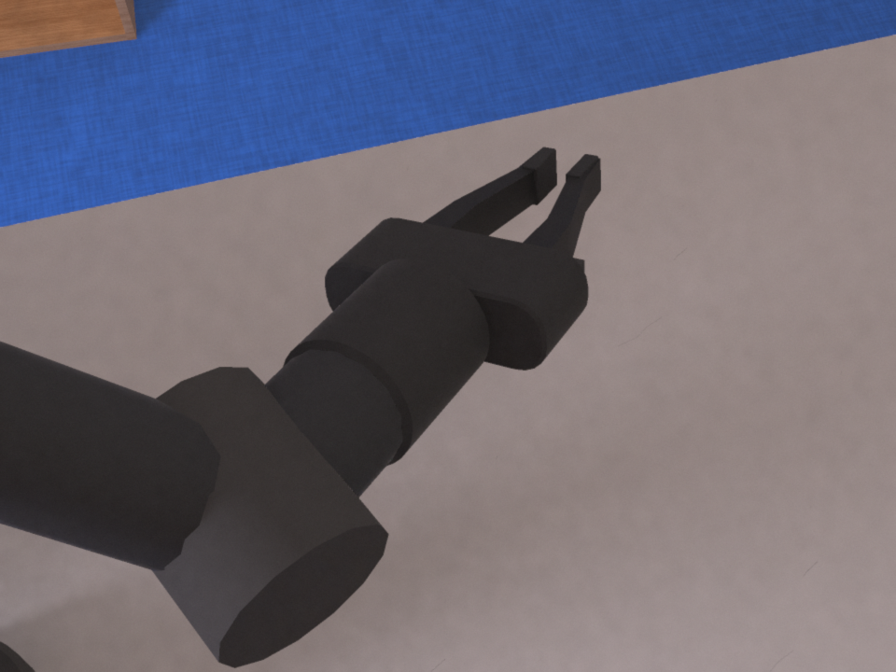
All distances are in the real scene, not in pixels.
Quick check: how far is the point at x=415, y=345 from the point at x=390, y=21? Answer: 1583 mm
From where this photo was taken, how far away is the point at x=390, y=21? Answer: 2048 mm
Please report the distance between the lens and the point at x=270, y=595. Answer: 457 mm
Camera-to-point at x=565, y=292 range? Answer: 589 mm
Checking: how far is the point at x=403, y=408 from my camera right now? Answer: 532 mm
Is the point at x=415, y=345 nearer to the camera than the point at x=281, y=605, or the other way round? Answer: The point at x=281, y=605
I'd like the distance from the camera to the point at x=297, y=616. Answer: 491 mm
